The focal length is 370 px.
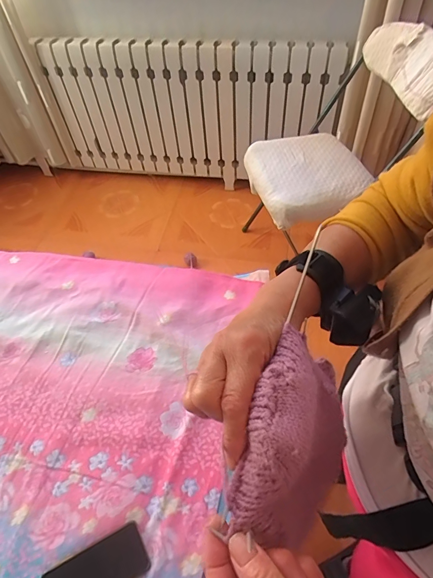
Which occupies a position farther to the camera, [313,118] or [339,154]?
[313,118]

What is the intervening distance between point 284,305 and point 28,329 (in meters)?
0.784

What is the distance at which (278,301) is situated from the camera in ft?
1.001

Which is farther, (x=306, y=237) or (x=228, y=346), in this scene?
(x=306, y=237)

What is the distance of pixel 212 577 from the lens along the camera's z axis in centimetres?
21.3

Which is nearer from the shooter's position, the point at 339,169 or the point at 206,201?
the point at 339,169

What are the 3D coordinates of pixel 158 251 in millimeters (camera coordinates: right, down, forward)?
(-270, -172, 1704)

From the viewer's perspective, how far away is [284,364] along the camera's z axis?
0.240m

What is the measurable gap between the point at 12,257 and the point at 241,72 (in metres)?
1.091

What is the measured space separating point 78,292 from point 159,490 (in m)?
0.516

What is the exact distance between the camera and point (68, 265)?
1.008 m

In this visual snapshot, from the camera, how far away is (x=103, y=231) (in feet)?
5.842

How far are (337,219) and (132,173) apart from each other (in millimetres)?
1768

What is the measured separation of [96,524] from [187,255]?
1126mm

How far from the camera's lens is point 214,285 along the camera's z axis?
37.45 inches

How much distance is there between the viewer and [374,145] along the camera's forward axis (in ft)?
4.926

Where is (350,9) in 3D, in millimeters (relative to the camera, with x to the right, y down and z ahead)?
(481, -1000, 1318)

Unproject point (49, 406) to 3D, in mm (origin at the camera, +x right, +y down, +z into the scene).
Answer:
(-351, 246, 775)

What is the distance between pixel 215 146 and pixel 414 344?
1.616 m

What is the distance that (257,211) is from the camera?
5.500ft

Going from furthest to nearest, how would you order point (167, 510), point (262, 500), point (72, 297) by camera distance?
point (72, 297)
point (167, 510)
point (262, 500)

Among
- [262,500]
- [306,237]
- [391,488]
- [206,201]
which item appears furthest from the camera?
[206,201]

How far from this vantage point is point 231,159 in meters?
1.752
